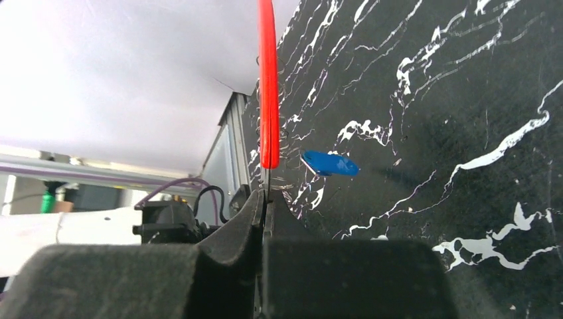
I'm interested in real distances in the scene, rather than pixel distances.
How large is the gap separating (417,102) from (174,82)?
473mm

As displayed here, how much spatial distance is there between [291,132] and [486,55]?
22.6 centimetres

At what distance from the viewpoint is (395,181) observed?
0.707 feet

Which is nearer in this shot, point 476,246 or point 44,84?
point 476,246

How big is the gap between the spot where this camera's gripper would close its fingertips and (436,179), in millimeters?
116

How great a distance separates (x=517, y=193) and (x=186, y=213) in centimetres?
33.6

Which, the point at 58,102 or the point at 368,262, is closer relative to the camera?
the point at 368,262

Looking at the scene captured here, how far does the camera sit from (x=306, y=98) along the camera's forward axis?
13.82 inches

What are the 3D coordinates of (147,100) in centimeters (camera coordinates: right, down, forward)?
(-27.0, -12.4, 57.2)

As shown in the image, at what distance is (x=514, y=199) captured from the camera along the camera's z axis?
0.486ft

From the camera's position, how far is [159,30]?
1.555 feet

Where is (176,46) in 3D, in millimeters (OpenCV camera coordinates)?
(-184, -202, 500)

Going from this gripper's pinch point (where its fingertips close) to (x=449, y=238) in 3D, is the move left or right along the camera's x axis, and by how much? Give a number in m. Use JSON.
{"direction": "right", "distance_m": 0.110}

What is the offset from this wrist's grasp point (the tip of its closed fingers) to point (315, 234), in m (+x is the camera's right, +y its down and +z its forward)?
(0.041, 0.054, 0.138)

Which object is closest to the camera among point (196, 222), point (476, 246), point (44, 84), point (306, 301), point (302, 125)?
point (306, 301)

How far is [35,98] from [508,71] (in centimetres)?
68.8

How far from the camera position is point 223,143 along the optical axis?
62.3cm

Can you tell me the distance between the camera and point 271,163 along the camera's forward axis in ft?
0.343

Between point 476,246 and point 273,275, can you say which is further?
point 476,246

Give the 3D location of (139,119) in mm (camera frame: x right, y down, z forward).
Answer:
(-302, -90, 605)

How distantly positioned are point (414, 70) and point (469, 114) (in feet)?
0.196

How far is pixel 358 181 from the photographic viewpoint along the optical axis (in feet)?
0.816

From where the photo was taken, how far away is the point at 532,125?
0.147 m

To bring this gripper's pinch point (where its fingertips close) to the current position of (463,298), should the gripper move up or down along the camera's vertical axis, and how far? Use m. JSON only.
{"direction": "down", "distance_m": 0.059}

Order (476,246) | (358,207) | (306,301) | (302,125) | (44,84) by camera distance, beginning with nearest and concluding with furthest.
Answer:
(306,301) < (476,246) < (358,207) < (302,125) < (44,84)

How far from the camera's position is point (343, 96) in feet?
0.945

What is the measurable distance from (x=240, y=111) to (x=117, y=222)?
0.319 m
